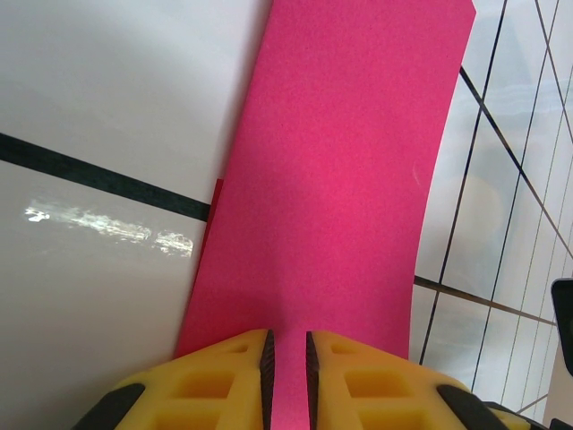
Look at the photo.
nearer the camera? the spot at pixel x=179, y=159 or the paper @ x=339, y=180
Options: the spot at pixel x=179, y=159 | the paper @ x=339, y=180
the spot at pixel x=179, y=159
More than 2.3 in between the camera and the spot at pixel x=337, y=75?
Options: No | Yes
Yes
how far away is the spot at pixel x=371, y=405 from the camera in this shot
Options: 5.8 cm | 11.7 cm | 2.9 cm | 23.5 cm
5.8 cm
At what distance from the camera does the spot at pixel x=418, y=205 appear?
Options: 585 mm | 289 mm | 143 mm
143 mm
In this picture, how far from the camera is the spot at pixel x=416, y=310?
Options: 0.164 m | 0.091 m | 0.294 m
0.164 m
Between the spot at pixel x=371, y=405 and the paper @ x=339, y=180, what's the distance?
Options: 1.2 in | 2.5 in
2.5 in
